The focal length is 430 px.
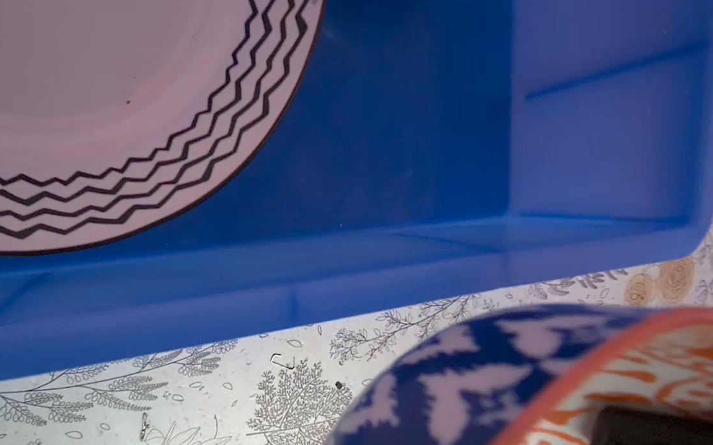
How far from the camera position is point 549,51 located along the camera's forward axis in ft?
0.817

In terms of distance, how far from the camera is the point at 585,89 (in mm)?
232

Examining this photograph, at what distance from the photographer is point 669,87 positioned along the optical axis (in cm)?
20.1

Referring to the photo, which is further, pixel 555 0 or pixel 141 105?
pixel 555 0

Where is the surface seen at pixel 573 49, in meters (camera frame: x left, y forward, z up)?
(-0.102, 0.238, 0.075)

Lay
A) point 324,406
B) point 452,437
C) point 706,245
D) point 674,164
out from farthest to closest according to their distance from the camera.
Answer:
point 706,245 → point 324,406 → point 674,164 → point 452,437

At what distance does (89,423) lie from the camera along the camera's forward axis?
0.176 meters

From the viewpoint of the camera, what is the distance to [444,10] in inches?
9.80

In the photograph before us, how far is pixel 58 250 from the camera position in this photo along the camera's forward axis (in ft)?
0.412

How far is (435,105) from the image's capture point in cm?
24.8

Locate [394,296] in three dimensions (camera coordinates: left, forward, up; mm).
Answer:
(-11, 132, -22)

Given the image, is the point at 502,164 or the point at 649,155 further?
the point at 502,164

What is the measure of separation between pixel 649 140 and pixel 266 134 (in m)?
0.163

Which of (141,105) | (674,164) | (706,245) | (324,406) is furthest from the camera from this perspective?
(706,245)

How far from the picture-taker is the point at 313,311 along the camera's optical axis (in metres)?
0.120

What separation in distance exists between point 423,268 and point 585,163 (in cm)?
13.7

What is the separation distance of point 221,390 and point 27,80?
0.481 feet

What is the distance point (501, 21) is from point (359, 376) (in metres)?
0.198

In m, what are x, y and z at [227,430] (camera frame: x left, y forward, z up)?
(0.067, 0.205, -0.101)

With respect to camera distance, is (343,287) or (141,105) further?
(141,105)

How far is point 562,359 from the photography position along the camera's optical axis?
0.210 feet

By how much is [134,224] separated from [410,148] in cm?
15.0

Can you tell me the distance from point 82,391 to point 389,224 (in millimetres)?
169
